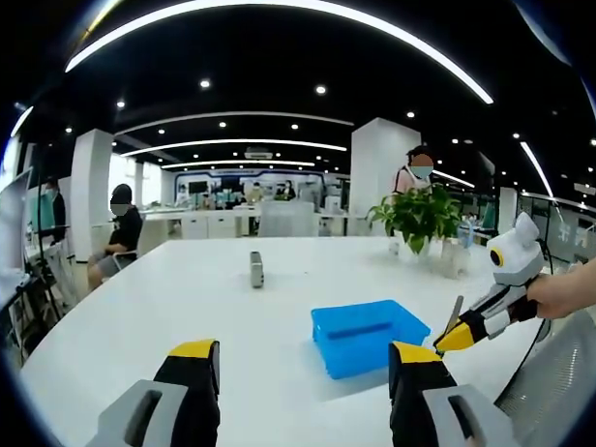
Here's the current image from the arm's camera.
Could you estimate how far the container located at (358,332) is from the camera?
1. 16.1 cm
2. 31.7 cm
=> 2. 31.7 cm
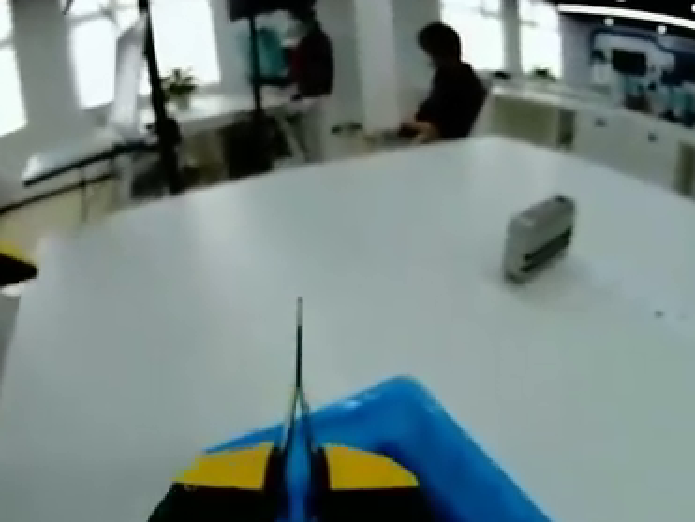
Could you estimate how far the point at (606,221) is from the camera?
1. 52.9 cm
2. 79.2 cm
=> 1. 52.9 cm
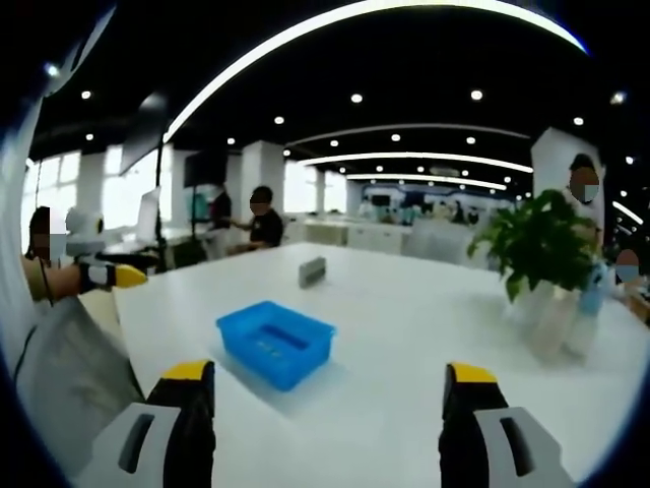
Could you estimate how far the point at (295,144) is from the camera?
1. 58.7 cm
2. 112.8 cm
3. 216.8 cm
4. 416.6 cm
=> 4. 416.6 cm
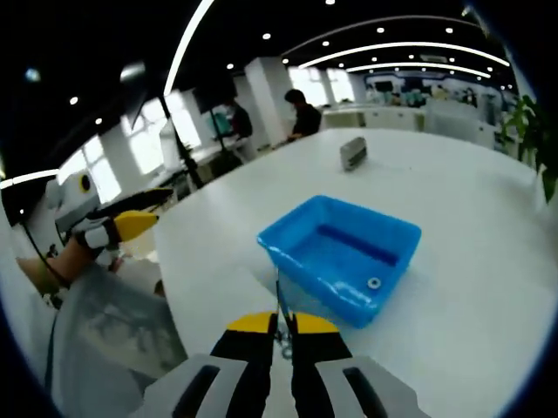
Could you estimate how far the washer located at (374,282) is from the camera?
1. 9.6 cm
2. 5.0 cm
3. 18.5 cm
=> 3. 18.5 cm
